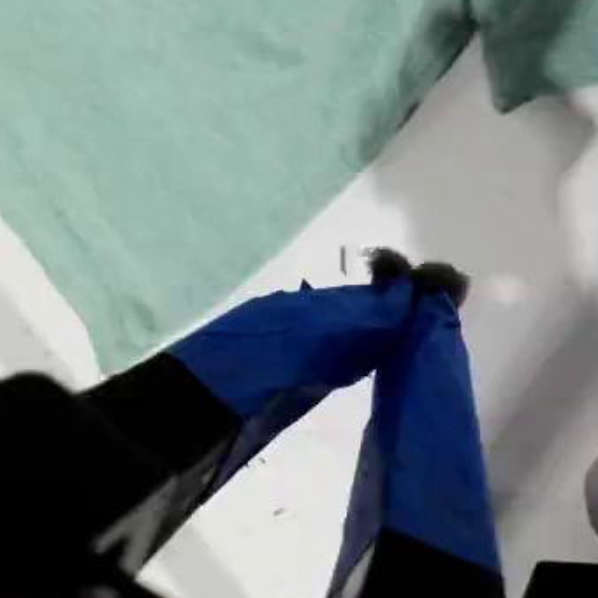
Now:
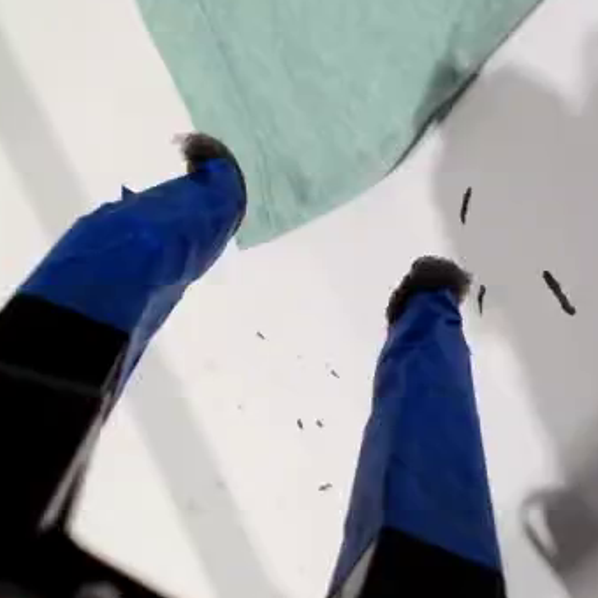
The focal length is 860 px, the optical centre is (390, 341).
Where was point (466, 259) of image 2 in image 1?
[315, 276]
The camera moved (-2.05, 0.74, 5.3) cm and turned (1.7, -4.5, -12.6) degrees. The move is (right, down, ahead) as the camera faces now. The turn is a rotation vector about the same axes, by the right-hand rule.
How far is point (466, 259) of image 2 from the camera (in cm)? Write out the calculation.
Same point in image 1: (315, 276)
Lens distortion: small
Corrected for the turn = (315, 276) rotated by (-1.7, 4.5, 12.6) degrees = (395, 294)
Parallax in x = 395 - 466 = -71 px
Pixels from centre = 395 - 390 = 5 px
Depth = (focal length × move right - pixels from centre × move ahead) / parallax = (860 × (-2.05) - 5 × 5.3) / (-71) = (-1763 - 26.5) / (-71) = -1789.5 / (-71) = 25.2 cm
